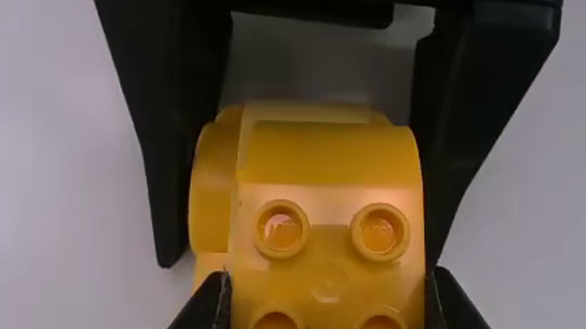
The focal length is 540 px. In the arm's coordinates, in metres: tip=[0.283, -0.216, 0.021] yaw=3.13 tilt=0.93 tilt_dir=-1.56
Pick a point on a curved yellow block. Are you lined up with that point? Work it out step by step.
Curved yellow block: at (328, 249)
Where the gripper would land, going straight down: (311, 304)
Offset right in the image ≈ 0.003 m
Offset up in the image ≈ 0.007 m
Image right, in the arm's axes = (cos(yaw), sin(yaw)) = (cos(3.13), sin(3.13)) = (-1.000, 0.012)
Image up, in the arm's axes = (-sin(yaw), cos(yaw)) = (-0.012, -1.000)
Move = offset right × image right + offset up × image up = 0.003 × (-1.000, 0.012) + 0.007 × (-0.012, -1.000) = (-0.003, -0.007) m
New position = tip + move = (0.283, -0.216) + (-0.003, -0.007) = (0.280, -0.223) m
Distance to move = √((-0.003)² + (-0.007)²) = 0.008 m
Lined up (within 0.02 m)? 0.008 < 0.02, so yes
